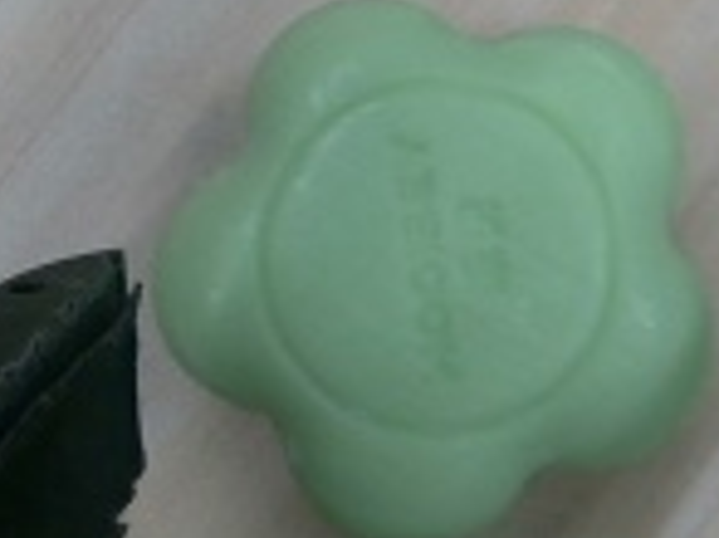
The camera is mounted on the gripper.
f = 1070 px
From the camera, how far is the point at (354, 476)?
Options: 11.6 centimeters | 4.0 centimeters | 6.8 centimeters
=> 11.6 centimeters
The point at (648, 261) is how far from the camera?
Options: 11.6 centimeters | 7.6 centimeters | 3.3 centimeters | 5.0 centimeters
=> 11.6 centimeters
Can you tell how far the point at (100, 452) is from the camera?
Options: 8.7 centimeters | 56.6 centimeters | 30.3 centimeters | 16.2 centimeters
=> 8.7 centimeters
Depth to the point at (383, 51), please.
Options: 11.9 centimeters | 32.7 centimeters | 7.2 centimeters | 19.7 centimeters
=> 11.9 centimeters
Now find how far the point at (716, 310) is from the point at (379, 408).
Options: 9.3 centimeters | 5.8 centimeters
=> 5.8 centimeters
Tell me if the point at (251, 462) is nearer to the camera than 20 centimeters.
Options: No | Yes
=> Yes
